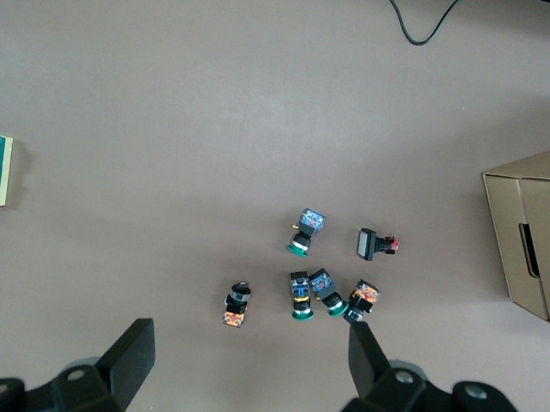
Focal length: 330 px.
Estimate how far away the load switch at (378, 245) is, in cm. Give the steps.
True size ≈ 6.8 cm
Edge pixels: (359, 243), (398, 247)
Size in the image = √((398 − 359)² + (247 − 243)²) = 39 px
Depth = focal length × true size / size in the image = 330 × 6.8 / 39 = 57.5 cm
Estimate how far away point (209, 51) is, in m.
0.544
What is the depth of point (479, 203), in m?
0.581
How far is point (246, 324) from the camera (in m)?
0.614
